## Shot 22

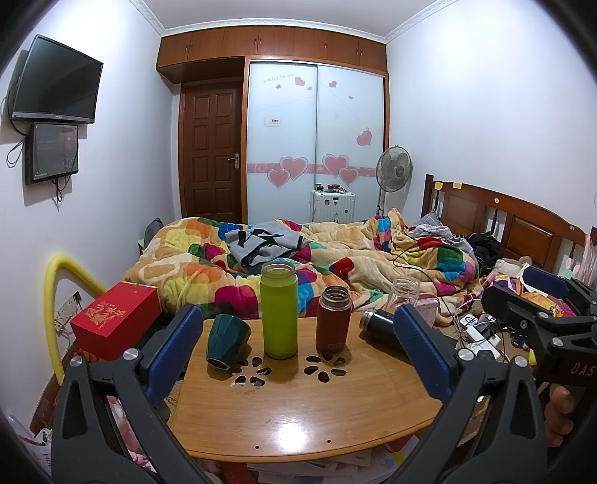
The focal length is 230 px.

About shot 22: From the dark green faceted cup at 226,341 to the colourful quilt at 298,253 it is 65.3 cm.
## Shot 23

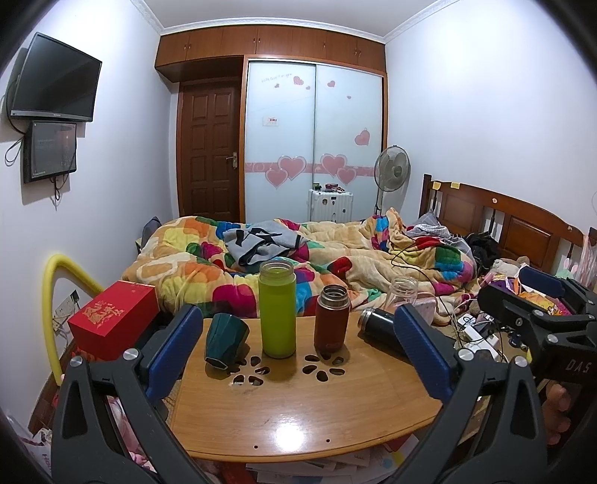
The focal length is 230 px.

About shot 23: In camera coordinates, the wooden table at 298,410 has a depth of 28.1 cm.
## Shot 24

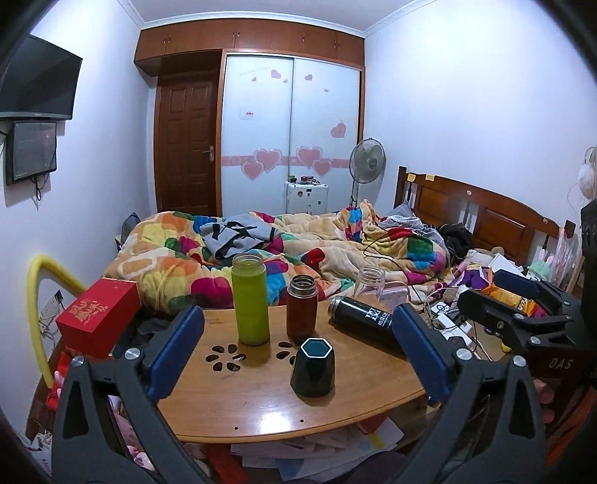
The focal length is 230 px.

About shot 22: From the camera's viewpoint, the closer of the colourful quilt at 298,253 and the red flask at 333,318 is the red flask.
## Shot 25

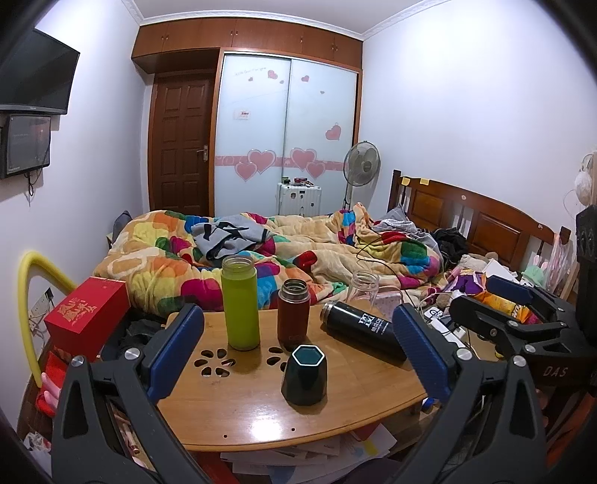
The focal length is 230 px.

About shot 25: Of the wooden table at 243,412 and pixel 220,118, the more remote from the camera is pixel 220,118.
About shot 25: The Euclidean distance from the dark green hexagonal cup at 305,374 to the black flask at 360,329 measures 18.3 cm.
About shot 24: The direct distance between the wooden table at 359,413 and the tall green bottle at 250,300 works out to 26.8 cm.
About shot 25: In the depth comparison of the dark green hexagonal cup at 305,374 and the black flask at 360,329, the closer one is the dark green hexagonal cup.
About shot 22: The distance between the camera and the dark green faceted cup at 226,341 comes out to 35.5 cm.
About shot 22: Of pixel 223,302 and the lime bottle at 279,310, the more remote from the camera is pixel 223,302.
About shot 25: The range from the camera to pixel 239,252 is 90.3 cm.
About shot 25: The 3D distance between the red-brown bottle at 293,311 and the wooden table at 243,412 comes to 20.4 cm.
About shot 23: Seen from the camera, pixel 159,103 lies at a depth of 193.3 cm.
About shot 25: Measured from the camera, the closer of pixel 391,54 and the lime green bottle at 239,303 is the lime green bottle at 239,303.
